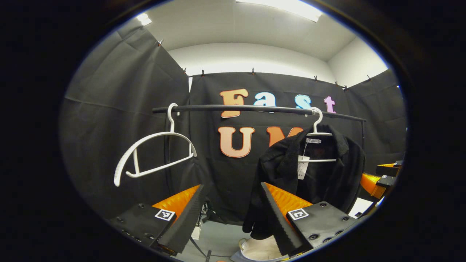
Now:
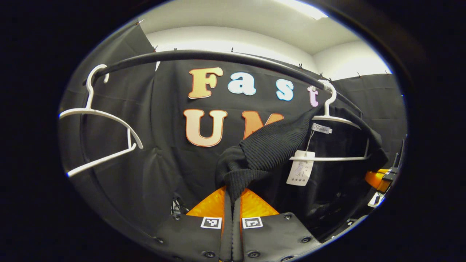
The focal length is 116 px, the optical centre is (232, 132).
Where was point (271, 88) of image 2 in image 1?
[290, 104]
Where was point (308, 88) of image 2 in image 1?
[325, 100]
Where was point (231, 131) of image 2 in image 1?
[258, 145]
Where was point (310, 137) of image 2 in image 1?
[305, 147]
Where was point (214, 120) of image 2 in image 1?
[244, 135]
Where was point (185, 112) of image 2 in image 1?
[219, 129]
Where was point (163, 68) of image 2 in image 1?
[196, 90]
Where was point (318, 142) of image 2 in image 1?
[312, 149]
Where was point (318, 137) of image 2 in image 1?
[312, 146]
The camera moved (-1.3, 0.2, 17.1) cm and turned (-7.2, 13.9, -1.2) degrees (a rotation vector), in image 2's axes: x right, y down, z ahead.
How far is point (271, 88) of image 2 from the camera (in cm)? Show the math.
Match in image 1: (290, 104)
Lens distortion: too large to triangulate
Estimated depth ~ 90.3 cm
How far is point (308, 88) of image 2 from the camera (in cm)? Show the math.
Match in image 1: (325, 100)
Lens distortion: too large to triangulate
Estimated depth ~ 92.5 cm
